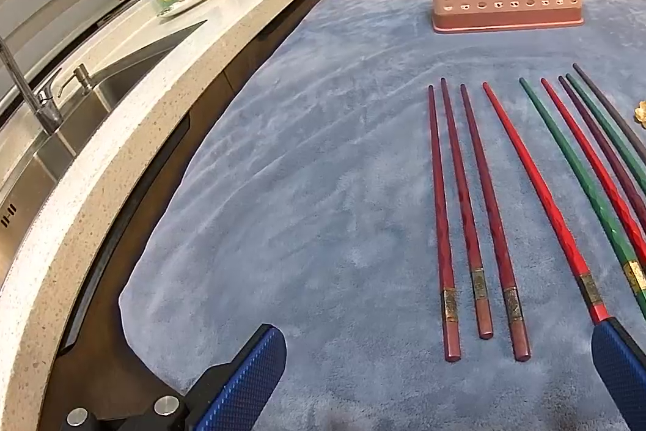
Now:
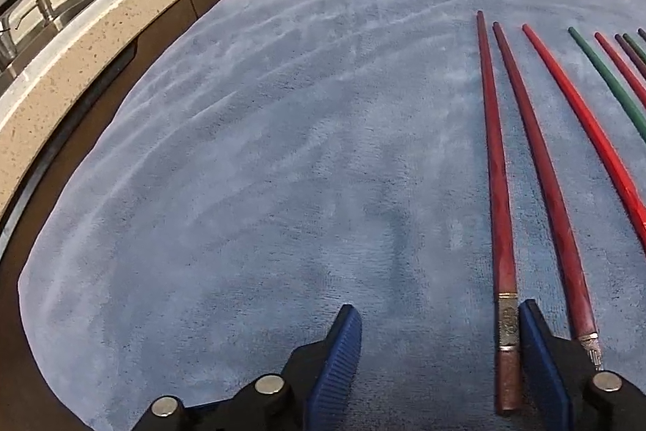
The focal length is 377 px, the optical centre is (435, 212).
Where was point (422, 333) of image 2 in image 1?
[410, 293]
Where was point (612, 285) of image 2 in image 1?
[531, 259]
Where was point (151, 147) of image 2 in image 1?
[226, 197]
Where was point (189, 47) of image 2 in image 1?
[237, 120]
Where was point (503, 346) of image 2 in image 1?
[458, 297]
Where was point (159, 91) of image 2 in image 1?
[221, 156]
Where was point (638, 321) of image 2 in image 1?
[549, 280]
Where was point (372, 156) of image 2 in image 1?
[379, 194]
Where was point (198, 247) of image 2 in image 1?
[272, 258]
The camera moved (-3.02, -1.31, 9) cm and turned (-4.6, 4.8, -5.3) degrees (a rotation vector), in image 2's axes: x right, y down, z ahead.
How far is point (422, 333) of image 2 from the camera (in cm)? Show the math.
Same point in image 1: (410, 293)
Lens distortion: small
Corrected for the turn = (410, 293) rotated by (4.6, -4.8, 5.3) degrees = (373, 258)
Shift in y = 258 - 333 = -75 px
Pixels from centre = 258 - 212 = 46 px
Depth = (focal length · move down - pixels from centre · move ahead) / shift = (377 · (-1.31) - 46 · 9) / (-75) = (-493.87 - 414) / (-75) = -907.87 / (-75) = 12.1 cm
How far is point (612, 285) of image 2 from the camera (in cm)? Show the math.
Same point in image 1: (531, 259)
Lens distortion: too large to triangulate
Depth by eye ≈ 12.7 cm
